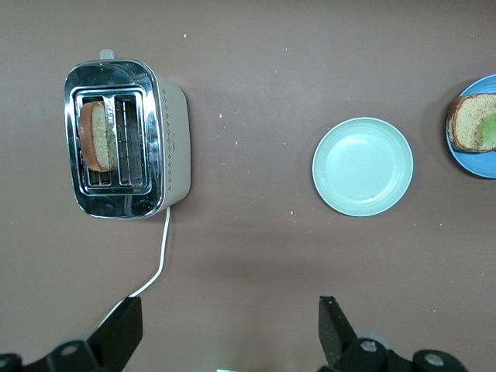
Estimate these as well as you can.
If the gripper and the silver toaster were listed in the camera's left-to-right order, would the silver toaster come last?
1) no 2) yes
1
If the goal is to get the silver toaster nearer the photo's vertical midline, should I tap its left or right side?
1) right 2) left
2
